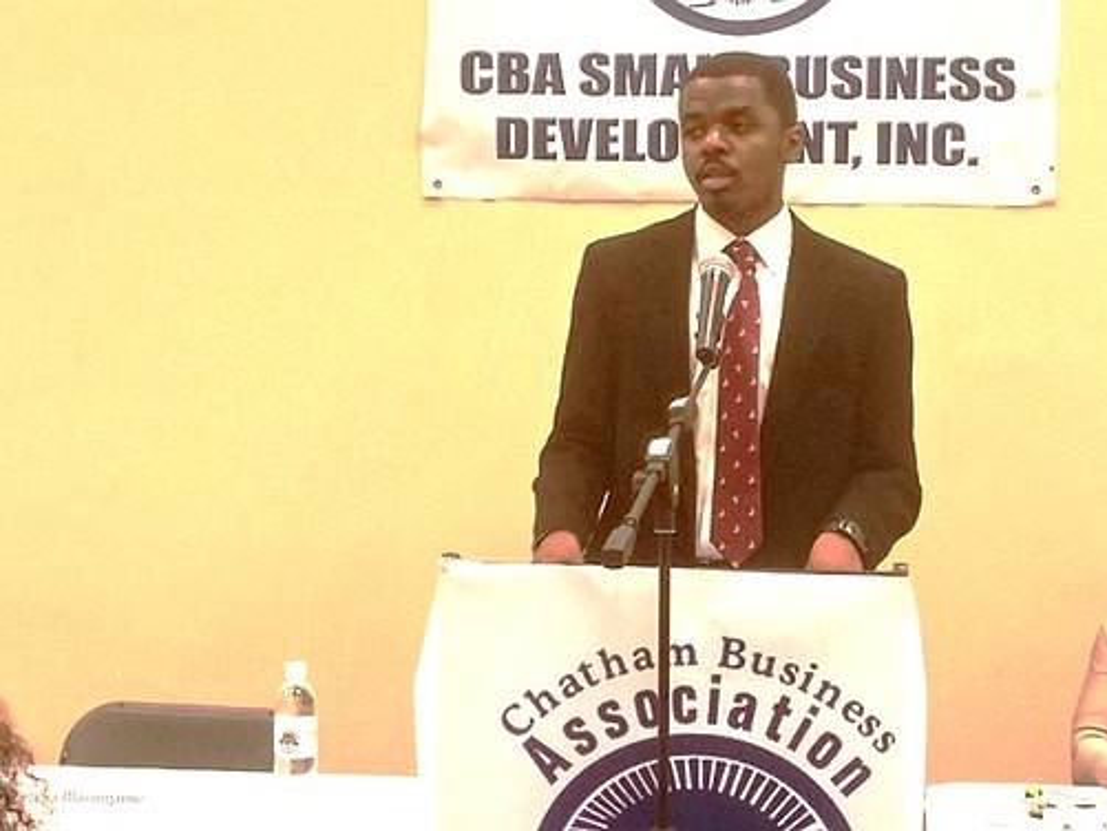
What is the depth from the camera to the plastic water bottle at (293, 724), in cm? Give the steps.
Edges: (296, 659), (295, 775)
Physical span parallel to the image plane ~ 17.4 cm
Span in pixels = sqrt((296 - 295)**2 + (775 - 659)**2) = 116 px
Focal length ~ 2120 px
Distance from the camera = focal length * physical span / span in pixels = 2120 * 17.4 / 116 = 318.0 cm
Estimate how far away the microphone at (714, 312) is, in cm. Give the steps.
Edges: (718, 256), (710, 369)
Physical span parallel to the image plane ~ 13.1 cm
Span in pixels = sqrt((718 - 710)**2 + (369 - 256)**2) = 113 px
Distance from the camera = focal length * physical span / span in pixels = 2120 * 13.1 / 113 = 245.8 cm
